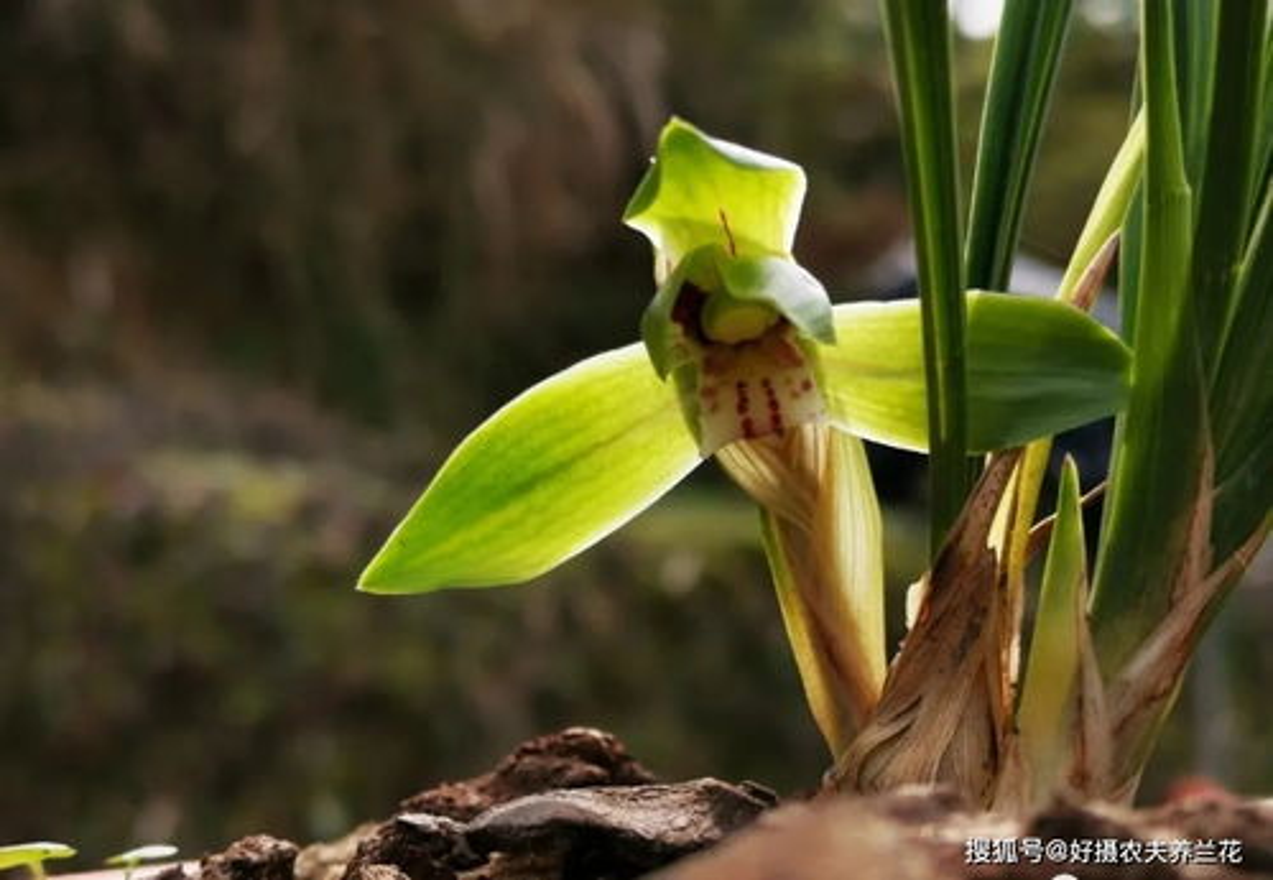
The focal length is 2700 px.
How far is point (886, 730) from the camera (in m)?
0.204
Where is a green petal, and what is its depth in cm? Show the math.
Position in the image: (542, 480)
Edge pixels: (366, 590), (672, 394)
Size in pixels = sqrt((672 - 366)**2 + (590 - 394)**2) = 363 px
Physical size ~ 2.8 cm
Distance = focal length * physical size / size in pixels = 2700 * 2.8 / 363 = 20.8 cm
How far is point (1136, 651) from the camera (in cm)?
20.6
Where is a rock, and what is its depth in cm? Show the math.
Position in the image: (618, 825)
Edge pixels: (465, 837), (771, 804)
Size in pixels = sqrt((771 - 465)**2 + (837 - 804)**2) = 308 px
Physical size ~ 2.3 cm
Distance = focal length * physical size / size in pixels = 2700 * 2.3 / 308 = 20.2 cm
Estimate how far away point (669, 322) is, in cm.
19.9
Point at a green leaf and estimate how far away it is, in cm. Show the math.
Position in the image: (1054, 644)
Edge pixels: (1037, 802), (1072, 460)
Size in pixels = sqrt((1072 - 1037)**2 + (802 - 460)**2) = 344 px
Physical size ~ 2.6 cm
Distance = focal length * physical size / size in pixels = 2700 * 2.6 / 344 = 20.4 cm
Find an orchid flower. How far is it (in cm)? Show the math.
Position in the image: (743, 411)
Edge pixels: (360, 580), (1103, 327)
Size in pixels = sqrt((1103 - 360)**2 + (580 - 327)**2) = 785 px
Physical size ~ 6.0 cm
Distance = focal length * physical size / size in pixels = 2700 * 6.0 / 785 = 20.6 cm
